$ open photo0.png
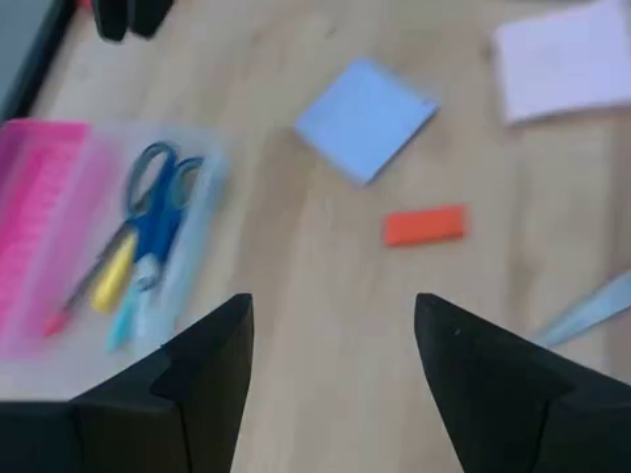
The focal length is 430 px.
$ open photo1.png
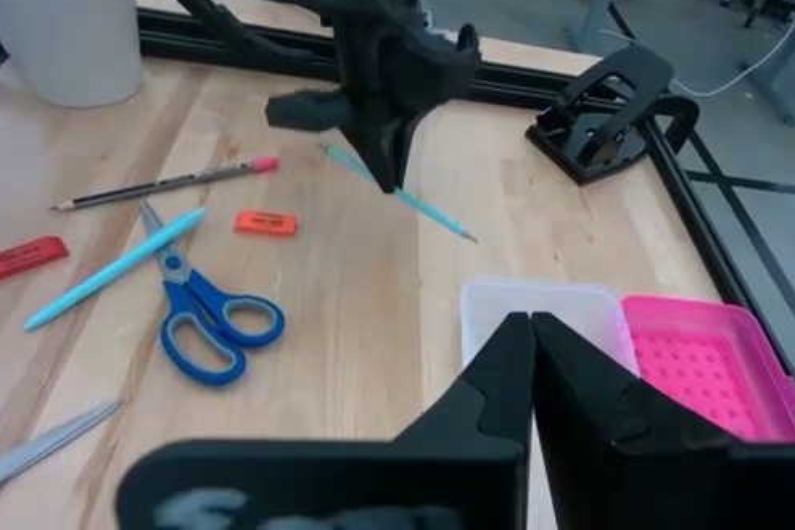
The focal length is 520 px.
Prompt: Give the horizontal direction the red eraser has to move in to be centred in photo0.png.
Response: Left.

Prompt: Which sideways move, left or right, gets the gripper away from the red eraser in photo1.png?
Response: Right.

